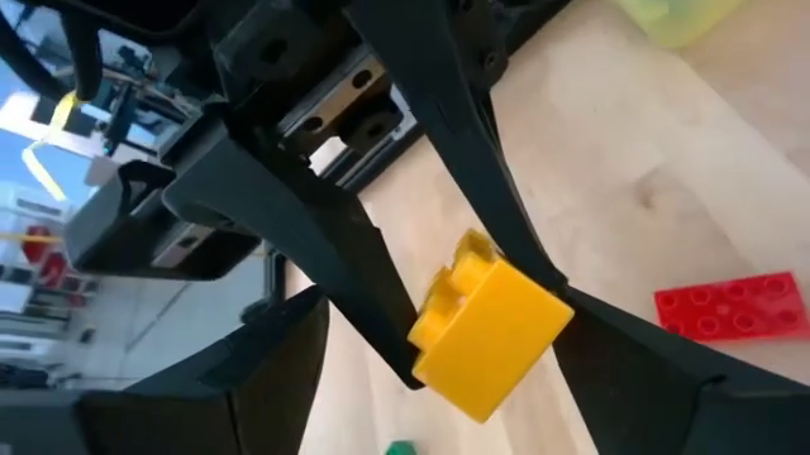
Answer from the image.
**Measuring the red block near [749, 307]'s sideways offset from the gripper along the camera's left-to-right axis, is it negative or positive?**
Positive.

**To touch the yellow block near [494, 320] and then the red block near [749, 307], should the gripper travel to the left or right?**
Right.

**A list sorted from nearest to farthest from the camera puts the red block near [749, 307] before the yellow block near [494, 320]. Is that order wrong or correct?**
Wrong.

